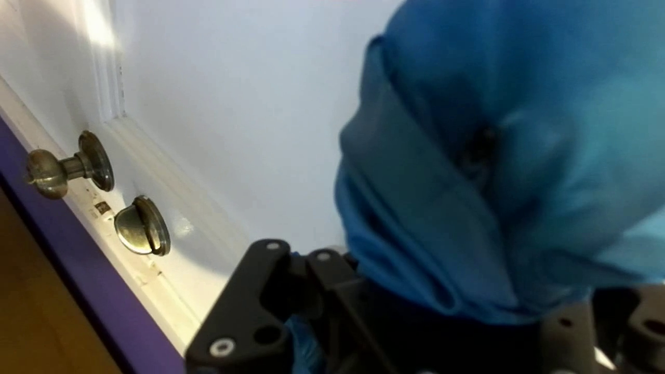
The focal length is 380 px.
Say the depth of the spot at pixel column 53, row 147. (in inches) Roughly is fine. Use a full sentence.
Answer:
Along the camera's viewing axis, the spot at pixel column 53, row 147 is 21 in out.
Camera-to-umbrella @ column 441, row 208 range, in inches? Roughly is fine. Use a full sentence.
Answer:
In this image, the depth of the umbrella @ column 441, row 208 is roughly 4 in.
I'd like the distance from the camera to the spot at pixel column 22, row 239. (in inches) Roughly is fine. Use a full sentence.
Answer:
The camera sees the spot at pixel column 22, row 239 at a depth of 32 in.
Figure out the depth difference between the spot at pixel column 75, row 292 and the closer spot at pixel column 4, row 84
(in inches) Roughly is fine. Use a full sentence.
Answer:
The additional distance from the camera to the spot at pixel column 75, row 292, beyond the spot at pixel column 4, row 84, is 6 in.
need distance the spot at pixel column 22, row 239 to the spot at pixel column 387, row 221
(in inches) Roughly is fine. Use a full sentence.
Answer:
The real-world distance between the spot at pixel column 22, row 239 and the spot at pixel column 387, row 221 is approximately 39 in.
Please tell me the depth of the spot at pixel column 529, row 197 as seen from the camera. (in inches) Roughly is fine. Use a full sentence.
Answer:
The spot at pixel column 529, row 197 lies at roughly 3 in from the camera.
If you stretched a string from the umbrella @ column 441, row 208 straight to the spot at pixel column 53, row 147, how long would it be, in inches? Roughly is fine. Use a full sentence.
Answer:
A string stretched from the umbrella @ column 441, row 208 to the spot at pixel column 53, row 147 would measure 24 in.
Work out how far the spot at pixel column 477, row 320 is from the camera's viewpoint. (in inches) Roughly is fine. Use a full sentence.
Answer:
The spot at pixel column 477, row 320 has a depth from the camera of 4 in.
